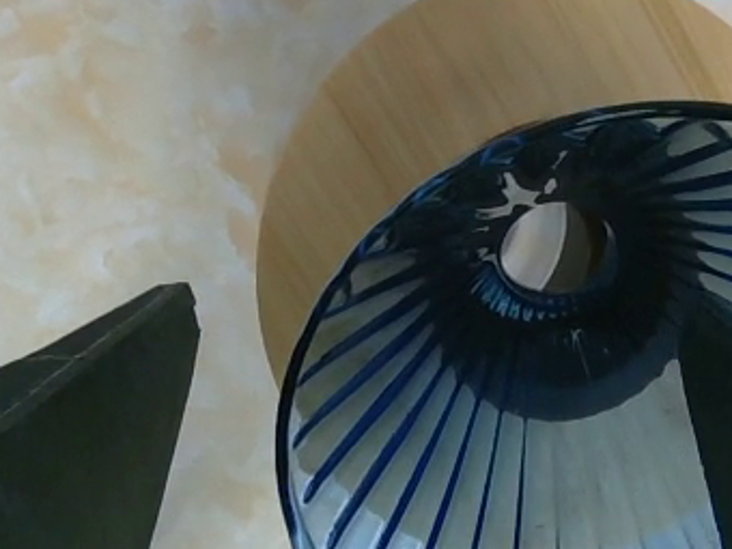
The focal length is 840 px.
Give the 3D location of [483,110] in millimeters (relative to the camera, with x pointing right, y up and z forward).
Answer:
(22, 31, 156)

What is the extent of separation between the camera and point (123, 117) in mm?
286

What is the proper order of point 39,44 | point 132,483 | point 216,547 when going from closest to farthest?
point 132,483
point 39,44
point 216,547

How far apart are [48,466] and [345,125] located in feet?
0.261

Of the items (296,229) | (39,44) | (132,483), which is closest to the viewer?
(132,483)

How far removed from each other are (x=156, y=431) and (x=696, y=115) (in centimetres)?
9.7

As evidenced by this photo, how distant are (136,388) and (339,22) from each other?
19.4 centimetres

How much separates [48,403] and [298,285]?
65 millimetres

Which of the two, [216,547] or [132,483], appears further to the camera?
[216,547]

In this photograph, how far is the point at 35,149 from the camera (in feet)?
0.932

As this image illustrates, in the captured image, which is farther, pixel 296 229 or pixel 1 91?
pixel 1 91

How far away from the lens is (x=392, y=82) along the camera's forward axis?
0.153 metres

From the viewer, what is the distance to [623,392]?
0.169 metres

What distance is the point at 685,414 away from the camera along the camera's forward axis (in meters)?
0.165

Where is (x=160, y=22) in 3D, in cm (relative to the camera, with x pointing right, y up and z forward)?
(-6.9, 8.5, 28.2)

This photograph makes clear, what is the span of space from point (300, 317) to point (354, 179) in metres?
0.028

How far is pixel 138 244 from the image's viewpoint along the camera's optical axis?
0.294 meters

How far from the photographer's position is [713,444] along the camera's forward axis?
12.9cm

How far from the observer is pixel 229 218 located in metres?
0.296

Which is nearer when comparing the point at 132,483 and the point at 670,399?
the point at 132,483

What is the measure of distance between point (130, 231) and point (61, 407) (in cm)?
19.8

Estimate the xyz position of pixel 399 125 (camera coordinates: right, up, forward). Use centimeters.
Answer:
(0.6, 2.8, 15.5)

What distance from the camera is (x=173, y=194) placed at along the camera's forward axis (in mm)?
292
